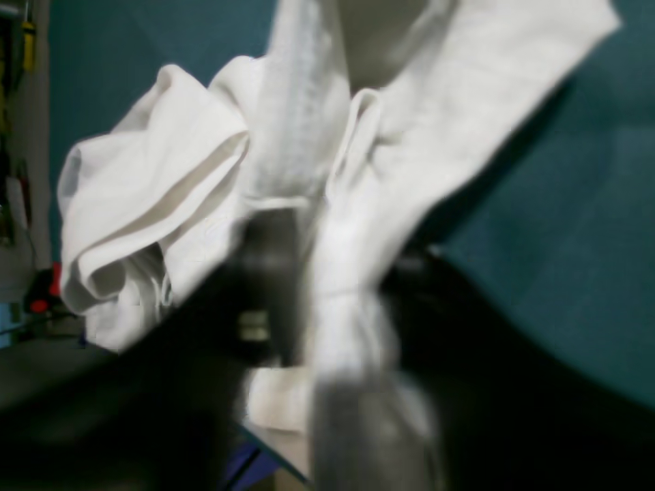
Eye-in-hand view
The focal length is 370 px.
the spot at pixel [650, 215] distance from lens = 8.9 cm.
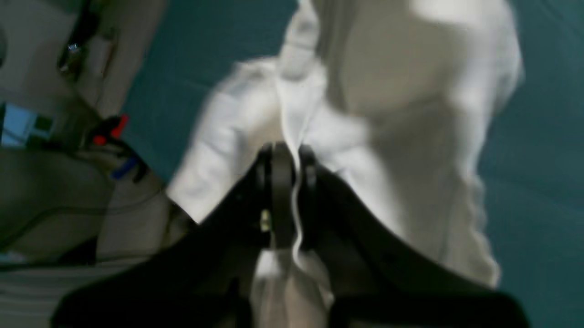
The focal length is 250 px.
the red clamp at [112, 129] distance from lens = 54.8 cm.
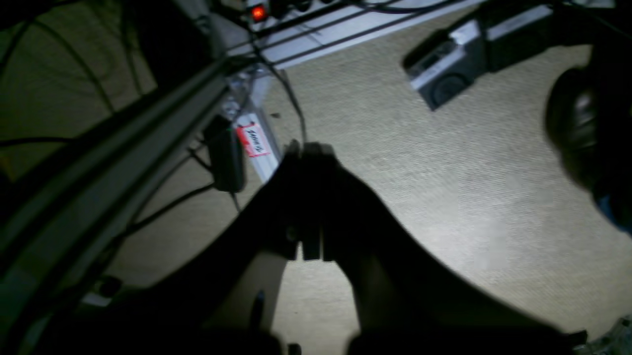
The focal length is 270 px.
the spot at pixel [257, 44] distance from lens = 49.5 cm.
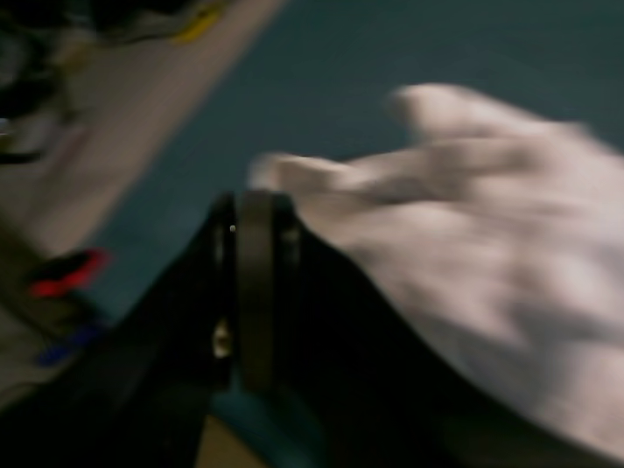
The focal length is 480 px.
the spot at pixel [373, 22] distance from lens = 51.2 cm.
